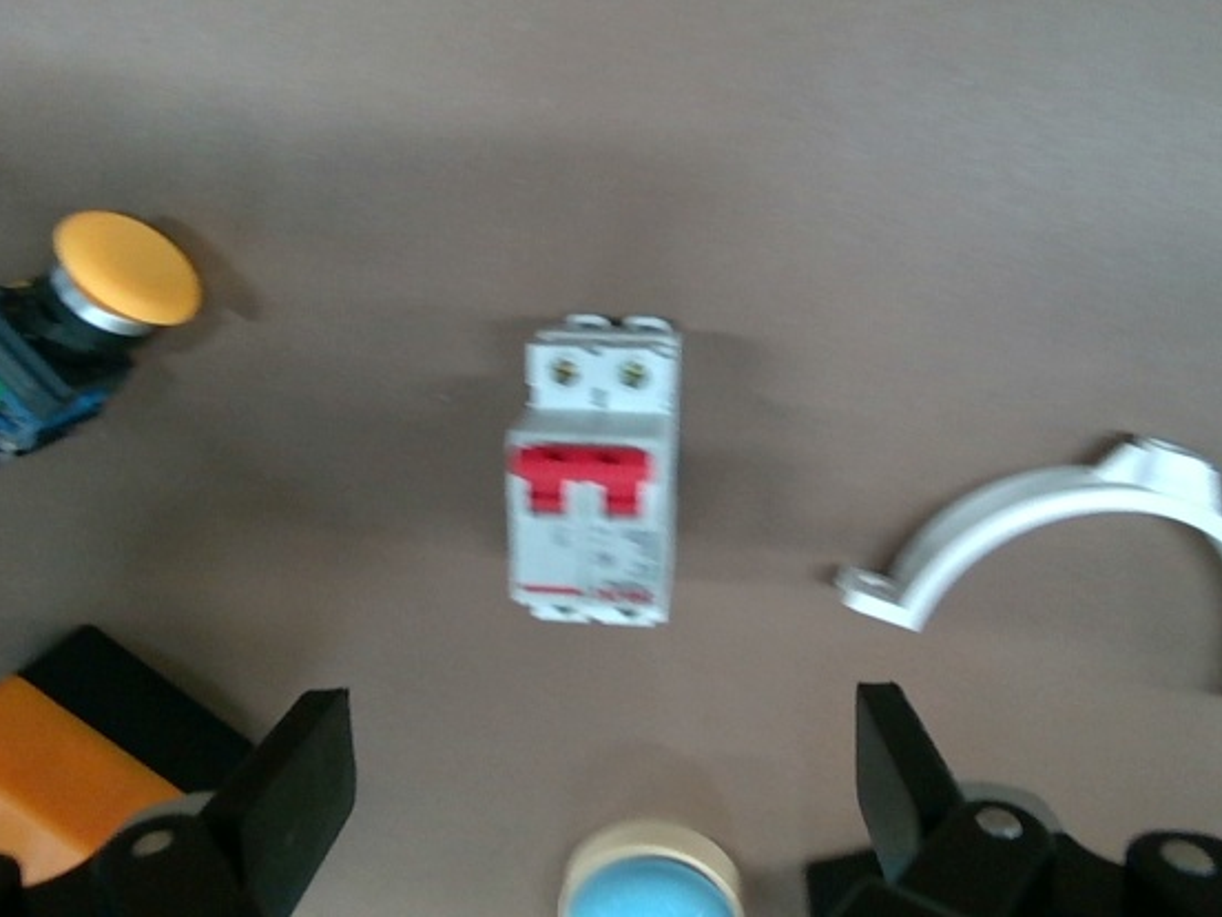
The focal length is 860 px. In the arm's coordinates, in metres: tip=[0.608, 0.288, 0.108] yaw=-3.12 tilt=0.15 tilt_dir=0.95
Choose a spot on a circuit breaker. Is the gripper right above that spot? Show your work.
Circuit breaker: at (594, 446)
Spot straight below the gripper: (630, 591)
Gap right in the image ≈ -0.007 m
Gap up in the image ≈ 0.037 m
Image right, in the arm's axes = (cos(yaw), sin(yaw)) = (cos(-3.12), sin(-3.12)) = (-1.000, -0.022)
Image up, in the arm's axes = (-sin(yaw), cos(yaw)) = (0.022, -1.000)
Move = gap right × image right + gap up × image up = -0.007 × (-1.000, -0.022) + 0.037 × (0.022, -1.000) = (0.008, -0.037) m
Goal = tip + move = (0.608, 0.288) + (0.008, -0.037) = (0.616, 0.251) m
Length of the move = √(0.008² + (-0.037)²) = 0.038 m
Lined up (within 0.02 m)? 0.038 ≥ 0.02, so no
